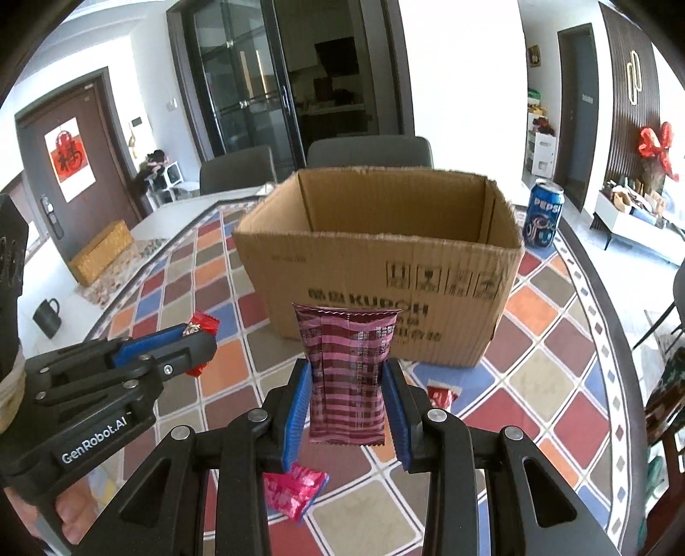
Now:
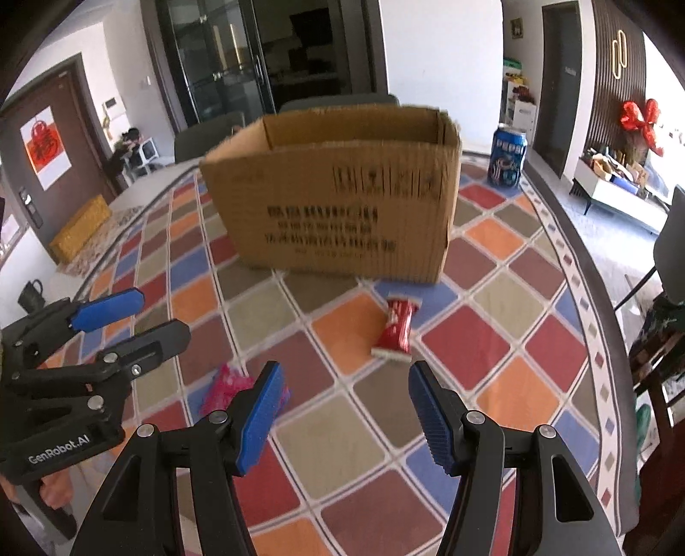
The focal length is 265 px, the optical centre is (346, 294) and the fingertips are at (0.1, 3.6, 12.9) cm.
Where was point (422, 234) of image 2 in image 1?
[471, 328]
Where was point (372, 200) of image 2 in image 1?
[424, 297]
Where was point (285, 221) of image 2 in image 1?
[327, 304]
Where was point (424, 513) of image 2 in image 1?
out of view
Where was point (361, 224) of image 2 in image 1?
[409, 317]
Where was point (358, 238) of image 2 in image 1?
[404, 327]
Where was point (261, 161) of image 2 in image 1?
[305, 243]
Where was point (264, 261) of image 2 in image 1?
[298, 334]
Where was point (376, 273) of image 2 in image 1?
[416, 357]
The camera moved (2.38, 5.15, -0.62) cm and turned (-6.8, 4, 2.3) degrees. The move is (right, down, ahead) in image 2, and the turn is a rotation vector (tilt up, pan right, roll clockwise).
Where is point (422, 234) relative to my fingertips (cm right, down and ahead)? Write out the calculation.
Match in image 1: (471, 328)
Lens distortion: too large to triangulate
Depth ≈ 21.4 cm
Right of the camera ≈ 6.5 cm
Down from the camera ≈ -5.1 cm
From the fingertips = (right, down, depth) - fingertips = (6.5, -5.1, 21.4) - (0.1, 3.6, 12.9) = (6.4, -8.7, 8.5) cm
Between the fingers? no
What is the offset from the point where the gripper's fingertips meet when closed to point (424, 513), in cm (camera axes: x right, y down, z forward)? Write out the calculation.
Match in image 1: out of view, so can't triangulate
Depth ≈ 13.6 cm
Right of the camera ≈ 5.7 cm
Down from the camera ≈ 15.9 cm
From the fingertips = (right, down, depth) - fingertips = (5.7, 15.9, 13.6) - (0.1, 3.6, 12.9) = (5.6, 12.3, 0.7) cm
Between the fingers? no
